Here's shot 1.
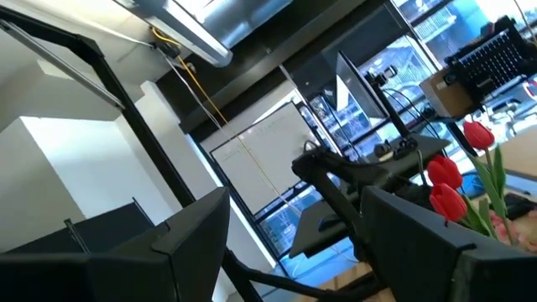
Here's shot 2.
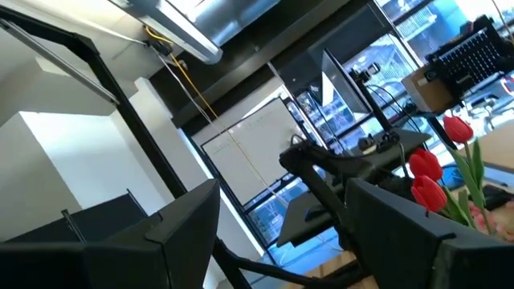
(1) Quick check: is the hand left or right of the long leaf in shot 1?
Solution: left
